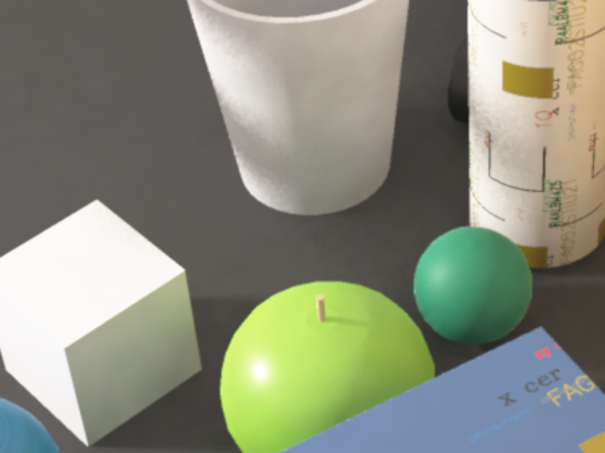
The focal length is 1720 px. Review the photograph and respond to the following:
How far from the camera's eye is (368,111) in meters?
0.65

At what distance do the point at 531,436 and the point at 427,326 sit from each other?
5.51 inches

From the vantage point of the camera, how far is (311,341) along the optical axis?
546 millimetres

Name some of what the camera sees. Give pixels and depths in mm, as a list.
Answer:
- cup (303,69): 621 mm
- block (92,321): 580 mm

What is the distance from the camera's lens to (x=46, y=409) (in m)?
0.62

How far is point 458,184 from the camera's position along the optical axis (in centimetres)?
69.2

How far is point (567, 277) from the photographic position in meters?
0.65

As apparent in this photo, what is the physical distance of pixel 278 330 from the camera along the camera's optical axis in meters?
0.55

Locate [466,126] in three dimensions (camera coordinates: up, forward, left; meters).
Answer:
(0.042, 0.717, -0.069)

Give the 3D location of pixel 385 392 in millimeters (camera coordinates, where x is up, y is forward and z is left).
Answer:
(-53, 543, -26)

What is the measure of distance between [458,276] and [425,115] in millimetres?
140

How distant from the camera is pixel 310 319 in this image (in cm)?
55.2

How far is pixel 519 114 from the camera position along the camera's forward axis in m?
0.60
